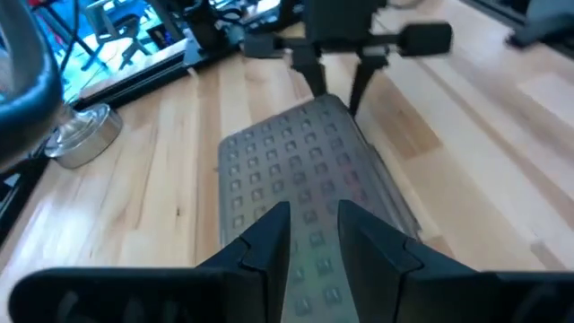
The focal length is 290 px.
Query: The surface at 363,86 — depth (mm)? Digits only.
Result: 275
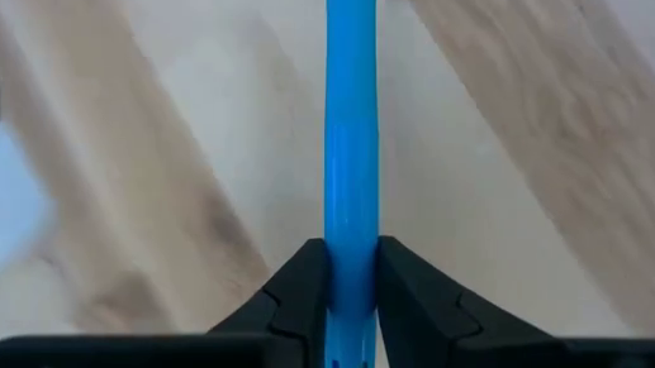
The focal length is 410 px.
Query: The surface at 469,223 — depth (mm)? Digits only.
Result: 132
